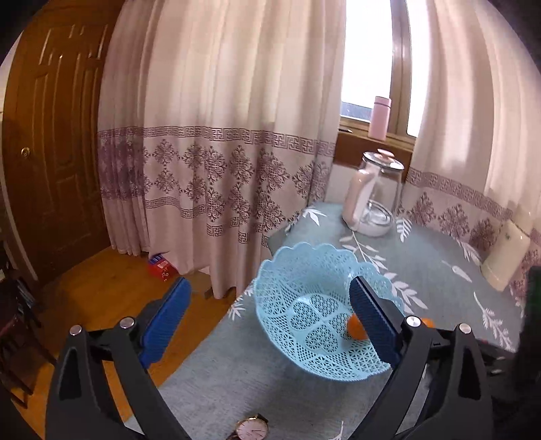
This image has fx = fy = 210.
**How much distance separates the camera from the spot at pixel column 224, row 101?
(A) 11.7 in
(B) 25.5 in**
B

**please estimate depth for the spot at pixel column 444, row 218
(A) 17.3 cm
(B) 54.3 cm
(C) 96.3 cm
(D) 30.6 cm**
B

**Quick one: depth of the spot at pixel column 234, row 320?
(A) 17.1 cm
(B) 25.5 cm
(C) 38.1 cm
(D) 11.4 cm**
B

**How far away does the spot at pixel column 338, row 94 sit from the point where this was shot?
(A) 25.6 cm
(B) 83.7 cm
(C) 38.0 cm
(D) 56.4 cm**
D

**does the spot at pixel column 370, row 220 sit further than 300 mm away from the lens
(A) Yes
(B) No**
A

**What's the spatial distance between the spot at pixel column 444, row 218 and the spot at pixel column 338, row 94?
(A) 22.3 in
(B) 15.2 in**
A

